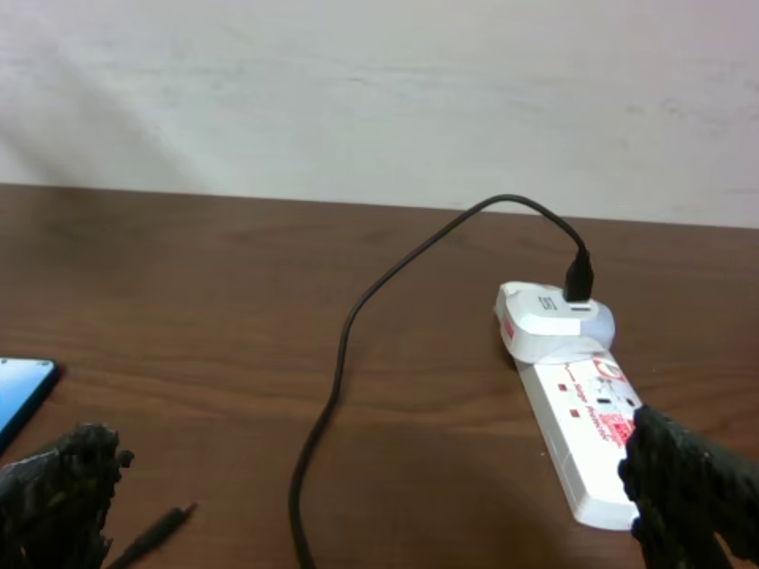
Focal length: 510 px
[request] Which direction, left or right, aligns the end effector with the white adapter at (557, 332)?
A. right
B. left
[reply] A.
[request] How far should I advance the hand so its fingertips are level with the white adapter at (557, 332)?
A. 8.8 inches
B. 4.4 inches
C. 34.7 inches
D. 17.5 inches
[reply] A.
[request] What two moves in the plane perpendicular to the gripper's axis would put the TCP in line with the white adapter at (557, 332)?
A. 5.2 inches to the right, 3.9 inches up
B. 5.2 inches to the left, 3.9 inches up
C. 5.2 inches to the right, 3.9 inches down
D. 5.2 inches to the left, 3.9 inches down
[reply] C.
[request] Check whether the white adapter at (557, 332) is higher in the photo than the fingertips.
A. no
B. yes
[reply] B.
